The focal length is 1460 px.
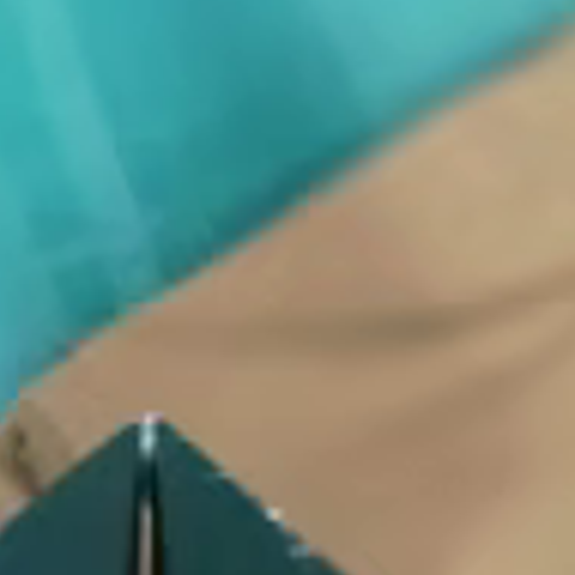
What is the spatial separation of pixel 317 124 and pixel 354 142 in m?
0.014

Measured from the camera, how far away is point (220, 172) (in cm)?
51.2

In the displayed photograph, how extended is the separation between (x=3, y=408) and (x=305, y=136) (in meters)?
0.143

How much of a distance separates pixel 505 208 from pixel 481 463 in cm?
9.0

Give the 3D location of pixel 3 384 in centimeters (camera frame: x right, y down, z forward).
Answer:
(-9.6, 3.3, 48.8)

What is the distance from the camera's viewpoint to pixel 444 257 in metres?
0.513

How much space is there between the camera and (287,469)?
490mm

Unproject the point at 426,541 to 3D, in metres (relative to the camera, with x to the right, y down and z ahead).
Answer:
(0.046, 0.084, 0.490)

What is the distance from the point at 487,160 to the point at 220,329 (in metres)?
0.114

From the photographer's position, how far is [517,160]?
1.724ft

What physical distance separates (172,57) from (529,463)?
7.39 inches

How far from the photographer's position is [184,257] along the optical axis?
504 mm

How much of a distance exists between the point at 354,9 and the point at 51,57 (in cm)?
11.2

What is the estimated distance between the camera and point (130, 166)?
508 millimetres

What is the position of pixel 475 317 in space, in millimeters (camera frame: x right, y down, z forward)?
(64, 10, 509)

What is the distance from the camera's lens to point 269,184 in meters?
0.514

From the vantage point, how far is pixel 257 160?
51.5cm

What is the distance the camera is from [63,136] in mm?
506
